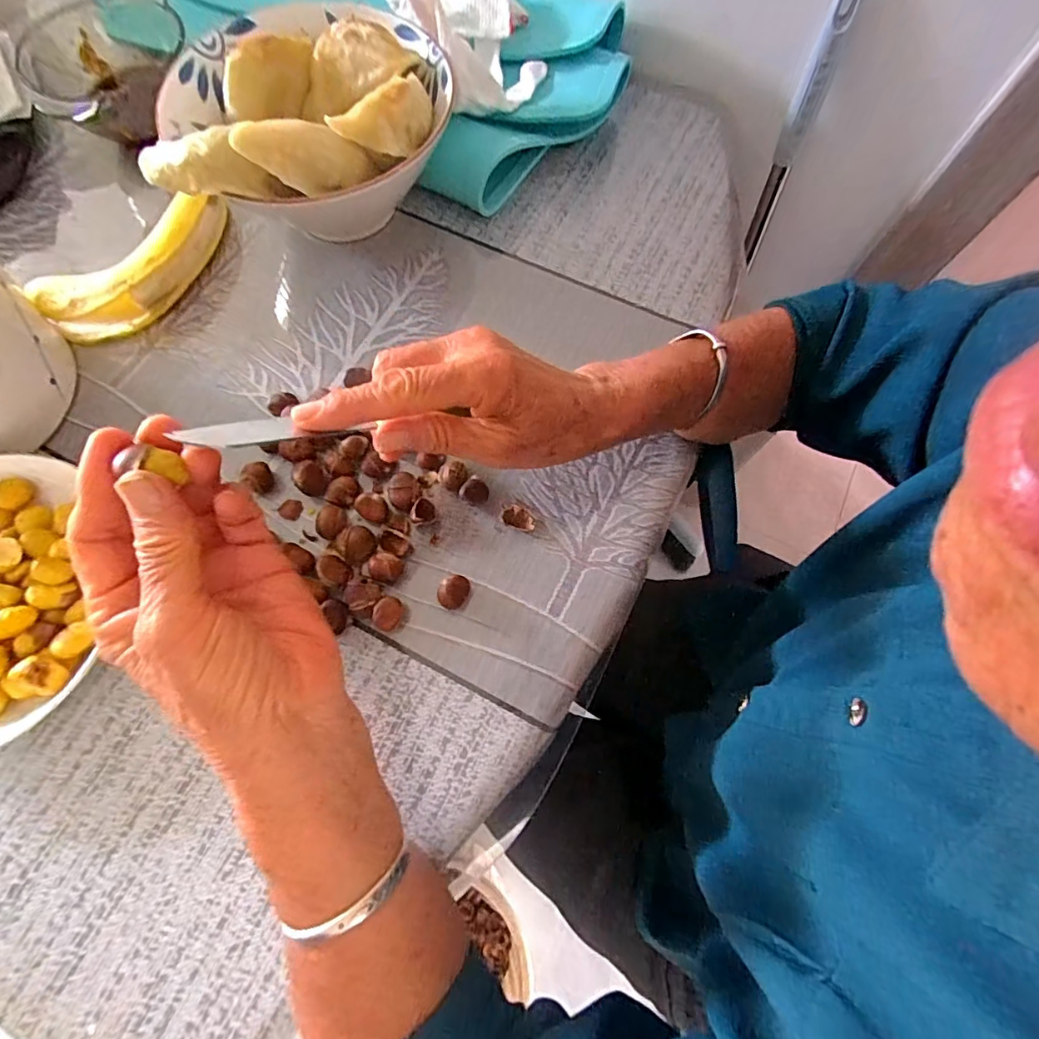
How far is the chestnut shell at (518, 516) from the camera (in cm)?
33.1
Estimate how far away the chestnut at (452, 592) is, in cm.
31.4
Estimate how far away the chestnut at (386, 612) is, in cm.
30.9
